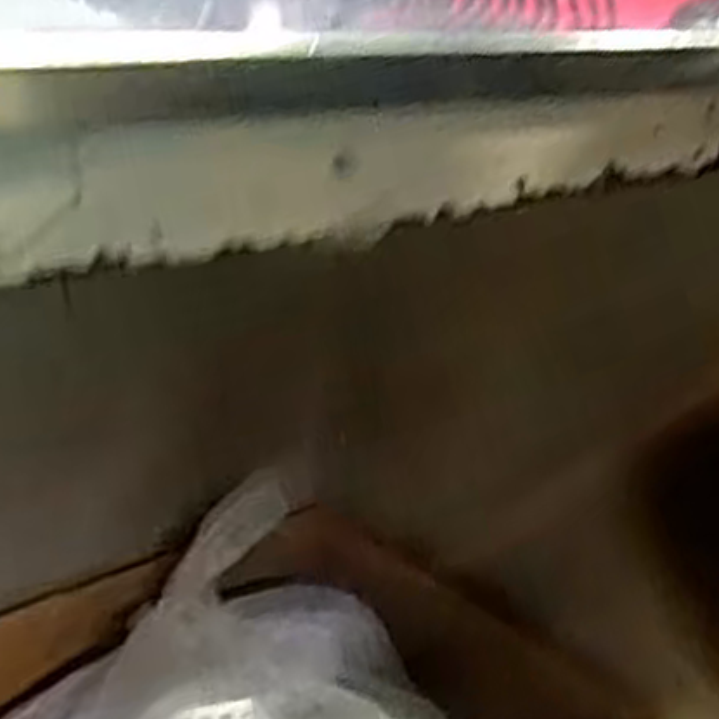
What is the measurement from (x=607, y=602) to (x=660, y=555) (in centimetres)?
5.9

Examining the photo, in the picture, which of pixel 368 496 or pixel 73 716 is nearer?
pixel 73 716

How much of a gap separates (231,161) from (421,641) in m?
0.748

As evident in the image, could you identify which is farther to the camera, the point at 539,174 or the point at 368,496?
the point at 368,496

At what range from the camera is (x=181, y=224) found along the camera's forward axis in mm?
212

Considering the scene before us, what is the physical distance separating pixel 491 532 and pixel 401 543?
8.4 cm

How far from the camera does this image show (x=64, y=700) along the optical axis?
745 mm

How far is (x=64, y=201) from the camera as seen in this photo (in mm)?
196

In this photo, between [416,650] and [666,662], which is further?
[416,650]

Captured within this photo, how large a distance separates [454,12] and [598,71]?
66.5 centimetres

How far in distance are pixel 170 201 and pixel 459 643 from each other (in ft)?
2.406

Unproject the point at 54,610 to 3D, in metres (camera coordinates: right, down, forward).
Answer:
(-0.187, 0.153, 0.822)

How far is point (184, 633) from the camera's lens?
30.91 inches

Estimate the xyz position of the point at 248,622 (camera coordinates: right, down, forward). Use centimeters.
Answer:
(-6.6, 15.8, 80.0)

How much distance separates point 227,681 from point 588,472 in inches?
9.59

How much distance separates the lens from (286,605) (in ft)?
2.695

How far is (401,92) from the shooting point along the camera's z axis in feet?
0.748

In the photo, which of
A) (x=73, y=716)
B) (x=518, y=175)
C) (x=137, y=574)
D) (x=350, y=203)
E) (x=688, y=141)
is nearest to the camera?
(x=350, y=203)

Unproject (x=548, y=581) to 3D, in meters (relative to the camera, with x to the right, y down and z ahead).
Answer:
(0.123, 0.142, 0.838)

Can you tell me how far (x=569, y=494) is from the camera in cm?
80.4

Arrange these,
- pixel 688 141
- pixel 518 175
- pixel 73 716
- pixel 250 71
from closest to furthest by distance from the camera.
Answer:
pixel 250 71 → pixel 518 175 → pixel 688 141 → pixel 73 716

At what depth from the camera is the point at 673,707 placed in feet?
2.546

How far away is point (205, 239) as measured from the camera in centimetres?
21.7
